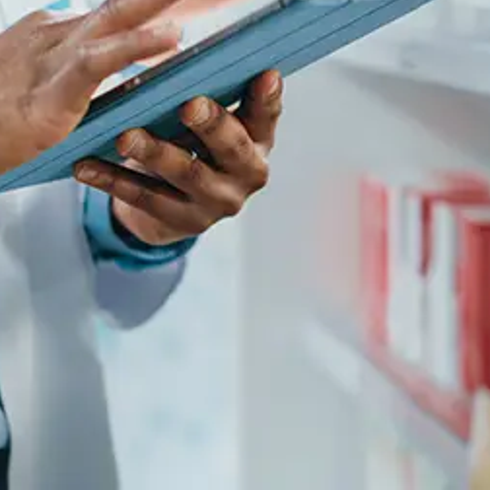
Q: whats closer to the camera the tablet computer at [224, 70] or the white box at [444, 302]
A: the tablet computer
